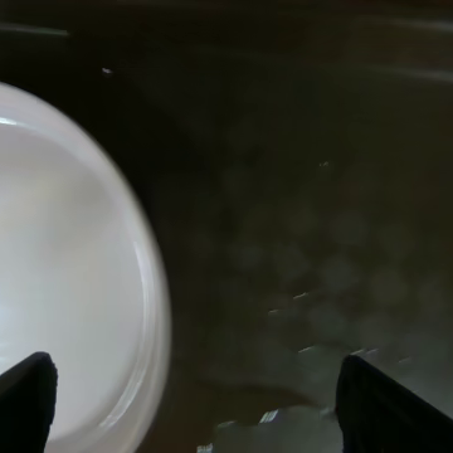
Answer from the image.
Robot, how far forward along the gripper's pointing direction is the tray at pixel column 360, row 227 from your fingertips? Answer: About 3 in
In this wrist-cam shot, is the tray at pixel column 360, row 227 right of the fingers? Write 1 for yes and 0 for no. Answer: 1
